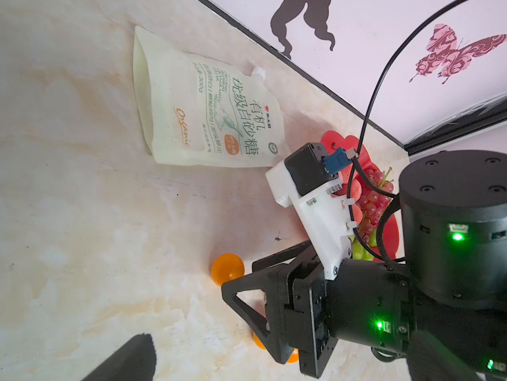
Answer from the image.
[request] For alignment with the white pouch @ (209, 110), how should the TCP move across and up or down in its own frame? In m, please. No need to be exact.
[reply] Left by 0.08 meters, up by 0.03 meters
